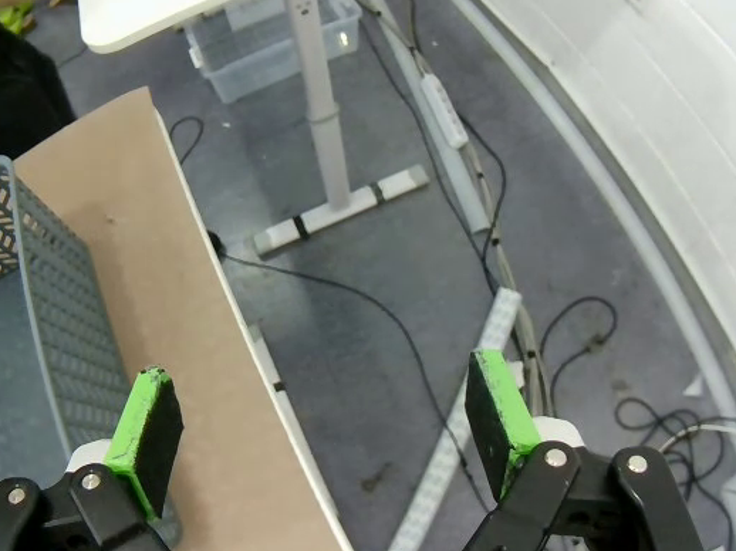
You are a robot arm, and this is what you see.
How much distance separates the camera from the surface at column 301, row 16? 2.4 ft
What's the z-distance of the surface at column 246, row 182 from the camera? 4.8 ft
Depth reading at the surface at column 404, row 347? 4.2 ft
